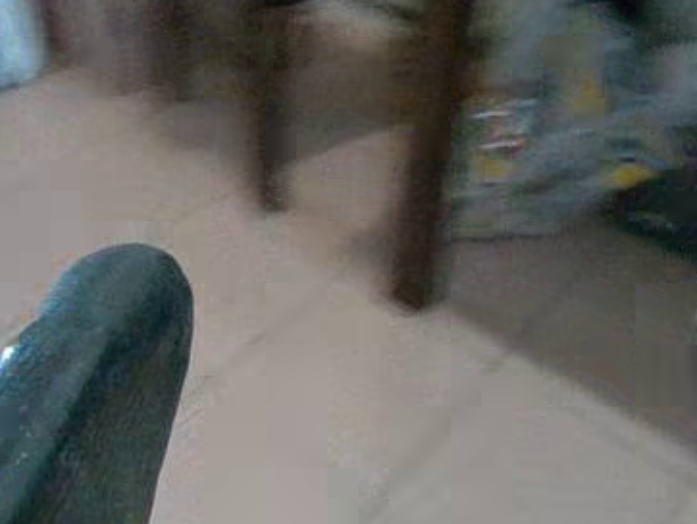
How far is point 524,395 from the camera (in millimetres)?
1011

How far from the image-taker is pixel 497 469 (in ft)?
3.083

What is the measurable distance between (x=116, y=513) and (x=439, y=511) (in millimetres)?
874

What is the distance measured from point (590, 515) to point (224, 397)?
463 mm

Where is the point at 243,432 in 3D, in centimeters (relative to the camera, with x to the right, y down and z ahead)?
(-12.6, 20.6, 96.1)

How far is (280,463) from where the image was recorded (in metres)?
0.936

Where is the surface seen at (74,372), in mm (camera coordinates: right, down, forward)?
(-24, 10, 71)

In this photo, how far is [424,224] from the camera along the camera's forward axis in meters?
0.992

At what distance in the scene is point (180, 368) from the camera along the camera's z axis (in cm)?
9.9

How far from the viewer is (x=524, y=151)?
113.5cm

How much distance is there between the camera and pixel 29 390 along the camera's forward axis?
0.068m

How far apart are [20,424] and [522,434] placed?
961 mm

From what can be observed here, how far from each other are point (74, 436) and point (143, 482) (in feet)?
0.074

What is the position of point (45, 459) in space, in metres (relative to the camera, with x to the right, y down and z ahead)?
(-0.024, 0.016, 0.064)

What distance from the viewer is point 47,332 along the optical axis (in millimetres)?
77

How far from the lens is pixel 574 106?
1.067m

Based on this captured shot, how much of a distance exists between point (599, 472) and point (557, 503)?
71 millimetres
